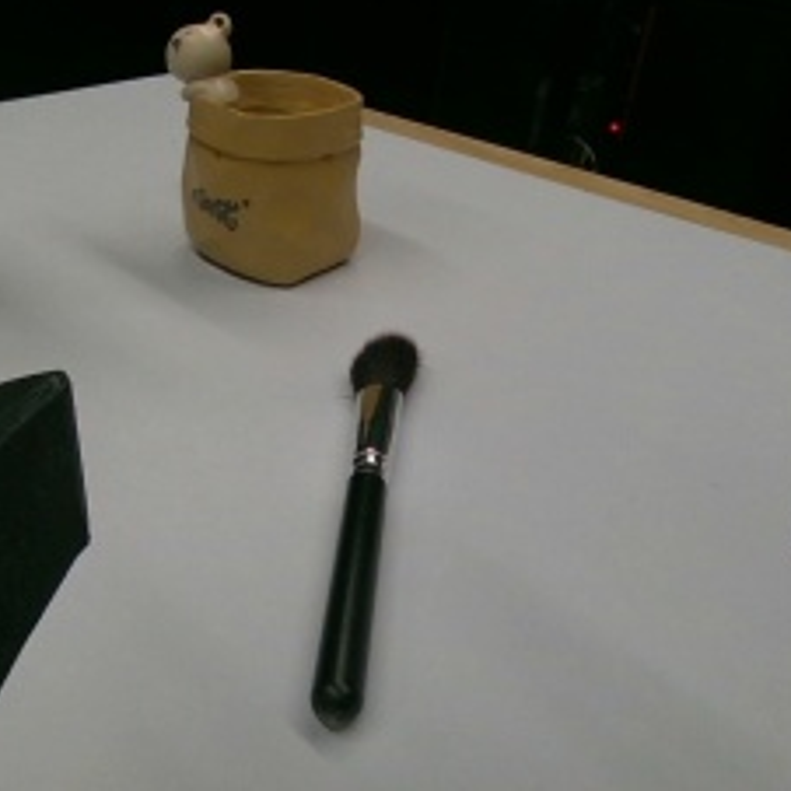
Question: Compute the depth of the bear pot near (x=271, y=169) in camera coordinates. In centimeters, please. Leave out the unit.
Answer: 31.2

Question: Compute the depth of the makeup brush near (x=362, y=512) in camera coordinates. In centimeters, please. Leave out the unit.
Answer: 20.6

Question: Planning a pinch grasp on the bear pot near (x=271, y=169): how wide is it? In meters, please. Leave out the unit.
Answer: 0.076

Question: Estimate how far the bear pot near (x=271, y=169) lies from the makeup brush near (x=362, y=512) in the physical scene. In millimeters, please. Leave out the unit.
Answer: 165

